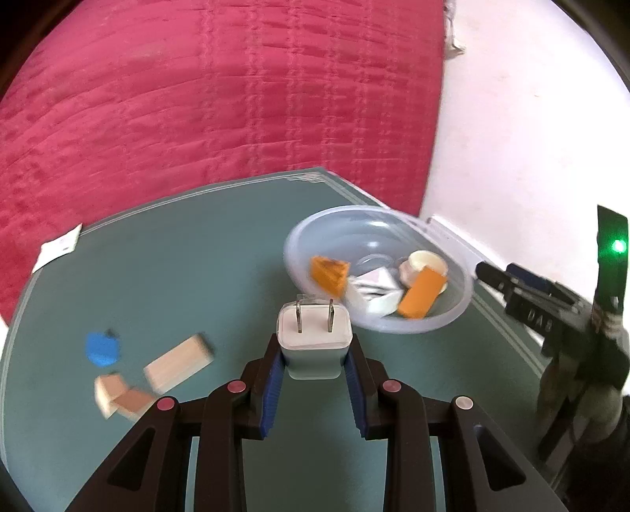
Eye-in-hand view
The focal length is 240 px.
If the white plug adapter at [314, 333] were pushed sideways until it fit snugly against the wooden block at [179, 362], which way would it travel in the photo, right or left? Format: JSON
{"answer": "left"}

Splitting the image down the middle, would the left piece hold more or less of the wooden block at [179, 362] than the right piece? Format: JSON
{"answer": "more"}

